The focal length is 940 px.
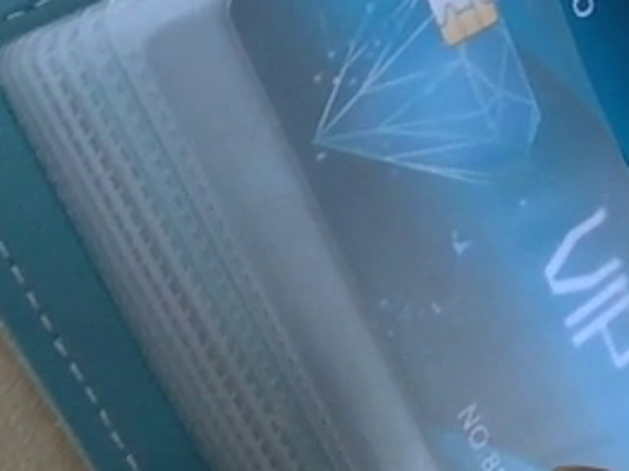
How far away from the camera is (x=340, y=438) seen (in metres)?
0.108

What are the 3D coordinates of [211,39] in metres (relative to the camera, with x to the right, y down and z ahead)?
(-0.010, -0.020, 0.097)

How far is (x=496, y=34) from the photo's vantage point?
10.9 centimetres

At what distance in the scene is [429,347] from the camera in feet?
0.359

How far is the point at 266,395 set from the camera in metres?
0.107

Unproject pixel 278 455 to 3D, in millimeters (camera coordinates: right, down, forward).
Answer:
(-4, 25, 108)

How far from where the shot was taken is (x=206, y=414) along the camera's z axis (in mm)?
106

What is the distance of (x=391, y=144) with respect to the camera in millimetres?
105

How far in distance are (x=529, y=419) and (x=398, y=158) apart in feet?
0.123

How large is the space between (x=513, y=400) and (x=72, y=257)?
0.179 feet

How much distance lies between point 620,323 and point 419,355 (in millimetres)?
31

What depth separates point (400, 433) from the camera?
10.9 cm

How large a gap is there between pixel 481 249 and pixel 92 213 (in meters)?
0.045

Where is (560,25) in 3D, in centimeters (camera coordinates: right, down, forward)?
(3.1, -2.6, 11.4)

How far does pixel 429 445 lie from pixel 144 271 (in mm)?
39

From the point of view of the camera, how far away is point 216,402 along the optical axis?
0.106 meters

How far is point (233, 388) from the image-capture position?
4.17 inches
